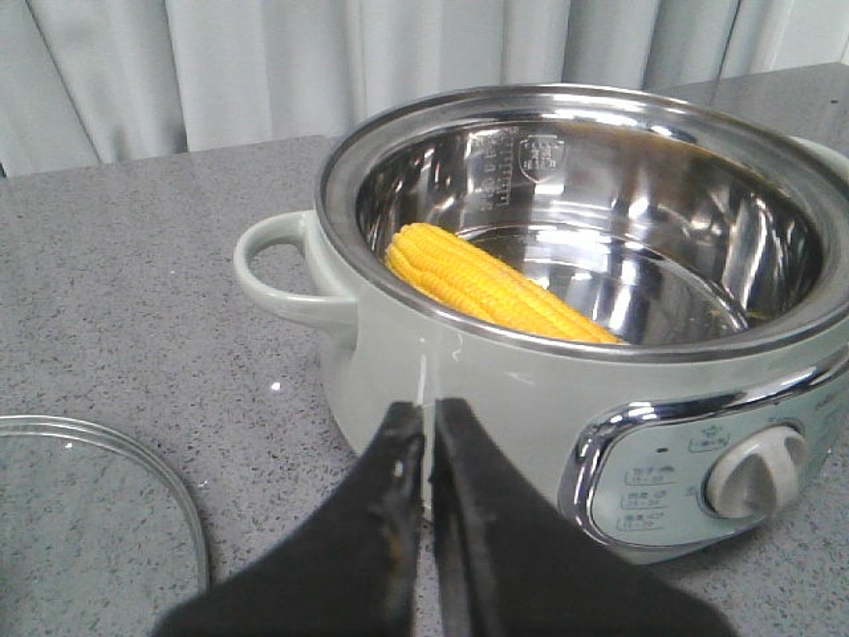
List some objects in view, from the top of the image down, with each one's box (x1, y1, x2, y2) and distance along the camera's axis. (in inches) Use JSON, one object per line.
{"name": "white slow cooker", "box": [235, 85, 849, 563], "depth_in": 14.1}
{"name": "yellow corn cob", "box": [386, 223, 621, 342], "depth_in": 12.7}
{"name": "clear glass lid", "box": [0, 415, 208, 637], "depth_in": 12.1}

